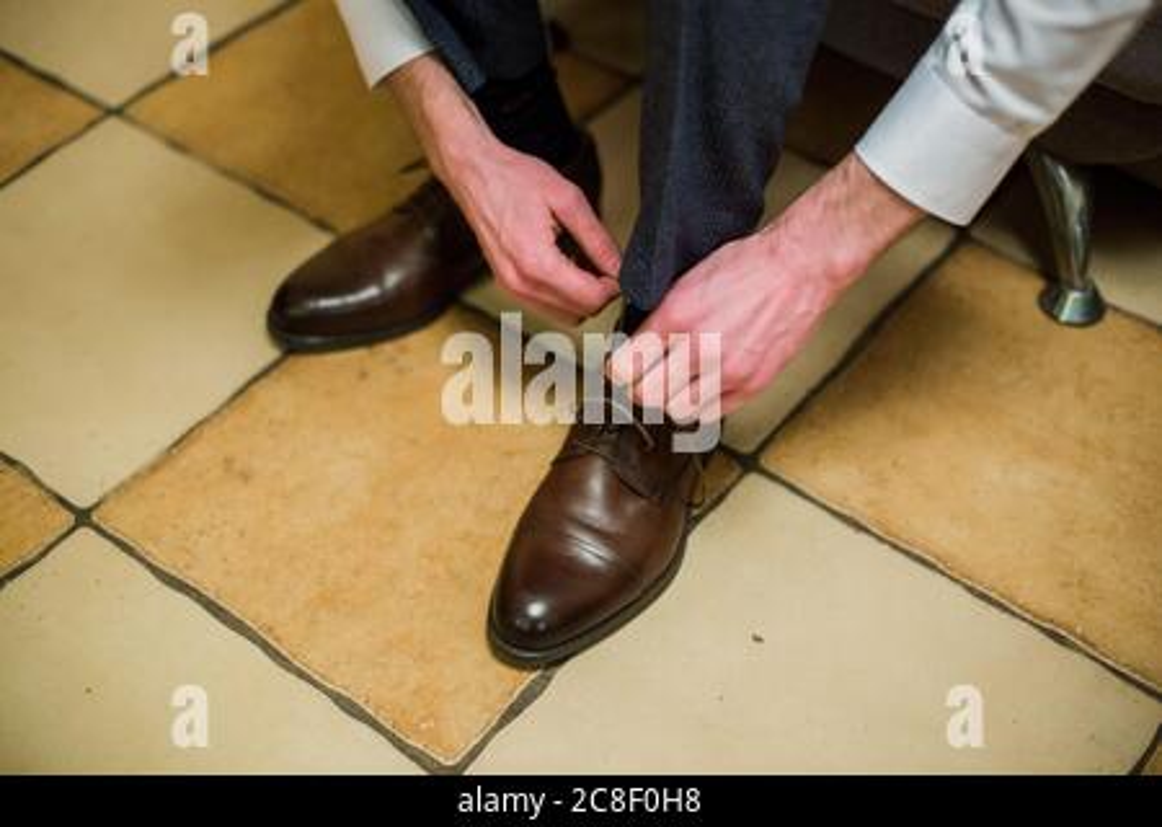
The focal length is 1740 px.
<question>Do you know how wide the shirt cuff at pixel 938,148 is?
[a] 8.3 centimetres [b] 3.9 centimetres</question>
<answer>a</answer>
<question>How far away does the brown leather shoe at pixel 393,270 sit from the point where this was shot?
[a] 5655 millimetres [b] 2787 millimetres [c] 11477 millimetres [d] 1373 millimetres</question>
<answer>d</answer>
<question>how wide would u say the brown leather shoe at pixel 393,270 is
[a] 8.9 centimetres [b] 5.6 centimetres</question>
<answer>a</answer>
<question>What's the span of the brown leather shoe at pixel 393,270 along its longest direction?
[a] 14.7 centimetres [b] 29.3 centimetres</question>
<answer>b</answer>
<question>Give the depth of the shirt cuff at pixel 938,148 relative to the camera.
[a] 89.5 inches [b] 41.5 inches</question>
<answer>b</answer>
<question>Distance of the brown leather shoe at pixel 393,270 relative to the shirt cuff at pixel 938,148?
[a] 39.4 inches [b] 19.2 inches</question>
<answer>b</answer>
